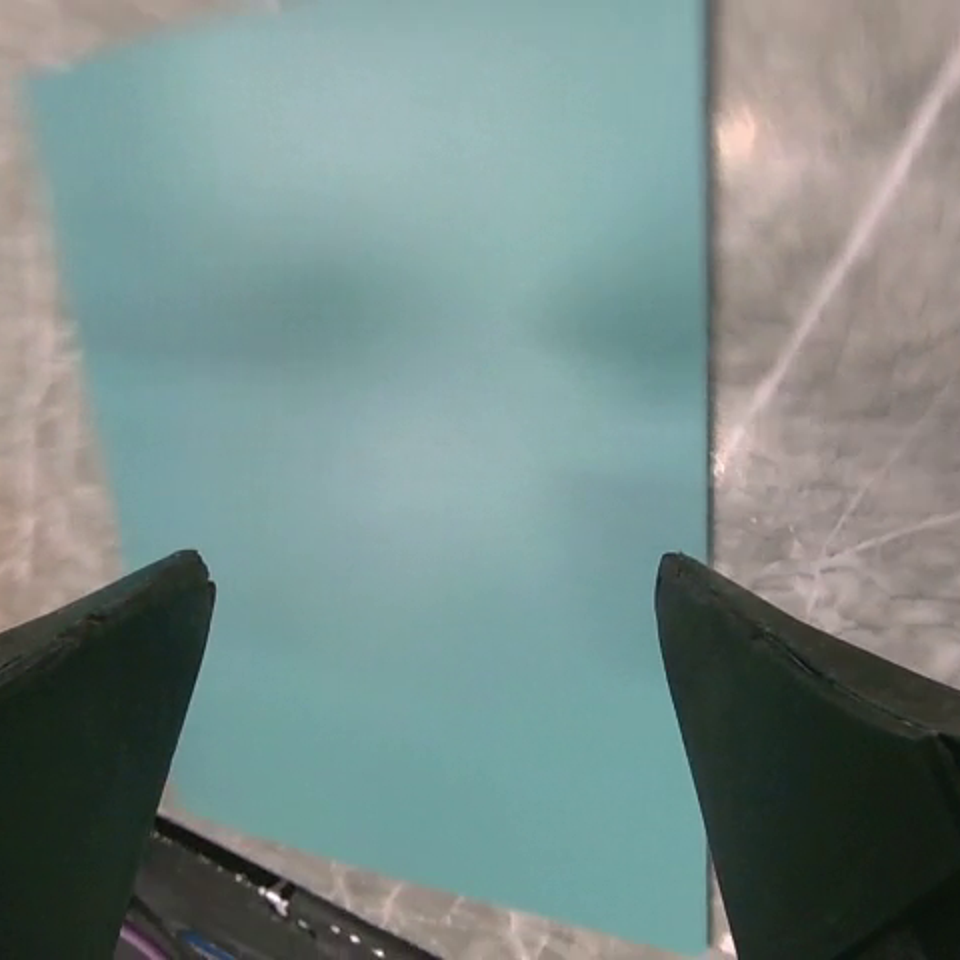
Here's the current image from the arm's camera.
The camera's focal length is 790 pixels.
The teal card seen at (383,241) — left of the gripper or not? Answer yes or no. Yes
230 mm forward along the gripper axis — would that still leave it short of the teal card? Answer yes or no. No
